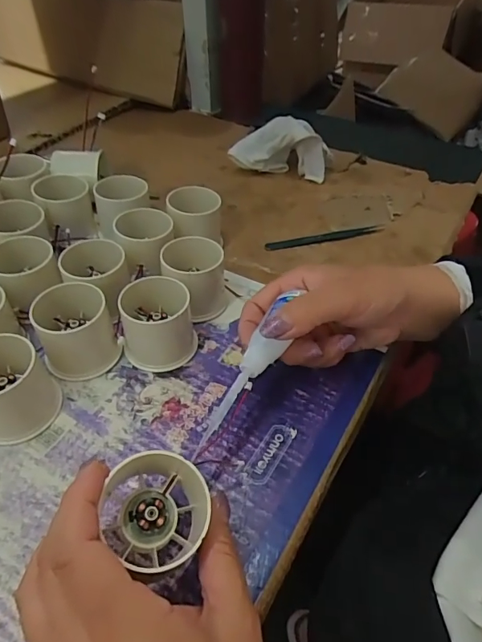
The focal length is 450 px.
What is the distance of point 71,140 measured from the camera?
605 mm

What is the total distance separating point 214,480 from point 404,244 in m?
0.309

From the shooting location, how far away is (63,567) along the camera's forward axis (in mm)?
168

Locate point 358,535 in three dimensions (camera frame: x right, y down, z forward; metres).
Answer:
(0.087, 0.159, 0.331)

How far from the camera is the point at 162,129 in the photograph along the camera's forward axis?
25.03 inches

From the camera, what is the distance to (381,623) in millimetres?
298

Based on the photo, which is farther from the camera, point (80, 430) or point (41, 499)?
point (80, 430)

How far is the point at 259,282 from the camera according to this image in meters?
0.407

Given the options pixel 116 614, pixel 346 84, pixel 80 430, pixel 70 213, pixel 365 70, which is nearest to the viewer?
pixel 116 614

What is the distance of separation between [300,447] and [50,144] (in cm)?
51.7

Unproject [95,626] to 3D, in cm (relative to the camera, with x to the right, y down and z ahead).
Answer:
(-5.3, 11.1, 16.2)

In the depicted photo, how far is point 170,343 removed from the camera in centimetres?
34.5

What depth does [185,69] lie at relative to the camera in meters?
0.683

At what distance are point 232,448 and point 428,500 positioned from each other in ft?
0.522

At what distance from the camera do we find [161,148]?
23.40 inches

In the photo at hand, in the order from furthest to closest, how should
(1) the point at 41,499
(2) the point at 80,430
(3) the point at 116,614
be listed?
(2) the point at 80,430, (1) the point at 41,499, (3) the point at 116,614

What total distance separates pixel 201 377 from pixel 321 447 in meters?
0.100

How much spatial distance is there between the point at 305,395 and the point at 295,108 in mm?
823

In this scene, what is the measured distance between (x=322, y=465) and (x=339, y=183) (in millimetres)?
375

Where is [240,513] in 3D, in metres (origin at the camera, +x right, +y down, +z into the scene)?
(0.000, 0.113, 0.263)

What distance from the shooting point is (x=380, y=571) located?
317 millimetres

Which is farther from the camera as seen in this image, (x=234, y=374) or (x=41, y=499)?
(x=234, y=374)

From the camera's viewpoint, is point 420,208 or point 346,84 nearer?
point 420,208
